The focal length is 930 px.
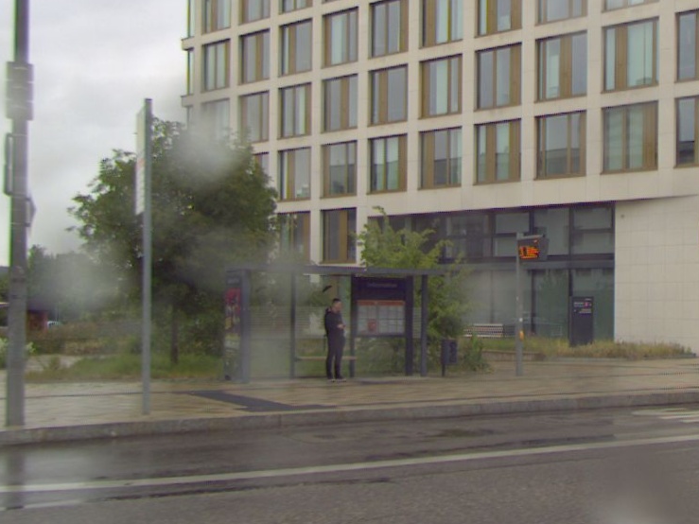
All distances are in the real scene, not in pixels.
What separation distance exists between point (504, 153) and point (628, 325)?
9378mm

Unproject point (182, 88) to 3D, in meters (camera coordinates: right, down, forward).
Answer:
(-9.65, -9.76, 56.80)

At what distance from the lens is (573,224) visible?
3992 cm

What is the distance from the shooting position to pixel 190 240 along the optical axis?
2184 cm

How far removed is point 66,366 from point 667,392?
43.0 ft

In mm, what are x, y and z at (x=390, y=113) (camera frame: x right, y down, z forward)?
(2081, -6919, 45871)

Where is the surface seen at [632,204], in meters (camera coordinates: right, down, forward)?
(11.66, -2.30, 37.43)

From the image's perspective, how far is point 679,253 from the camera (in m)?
35.6

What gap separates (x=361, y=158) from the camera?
47124 mm

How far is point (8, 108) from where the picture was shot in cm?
1106

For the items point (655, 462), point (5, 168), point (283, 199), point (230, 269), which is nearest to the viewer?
point (655, 462)

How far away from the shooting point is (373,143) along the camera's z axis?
47.1m

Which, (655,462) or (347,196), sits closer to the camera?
(655,462)

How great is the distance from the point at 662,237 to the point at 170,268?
21451 mm

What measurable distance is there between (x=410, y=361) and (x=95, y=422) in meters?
13.5

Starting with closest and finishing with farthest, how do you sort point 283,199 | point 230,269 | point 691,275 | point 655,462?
point 655,462 < point 230,269 < point 691,275 < point 283,199

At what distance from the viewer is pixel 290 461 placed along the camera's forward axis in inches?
336

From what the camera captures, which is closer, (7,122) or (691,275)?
(7,122)

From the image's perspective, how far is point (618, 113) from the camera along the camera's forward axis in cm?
3774

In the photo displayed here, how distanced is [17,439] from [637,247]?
30862 mm

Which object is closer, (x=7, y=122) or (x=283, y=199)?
(x=7, y=122)

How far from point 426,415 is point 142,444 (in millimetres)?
3672

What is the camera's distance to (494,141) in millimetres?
42296
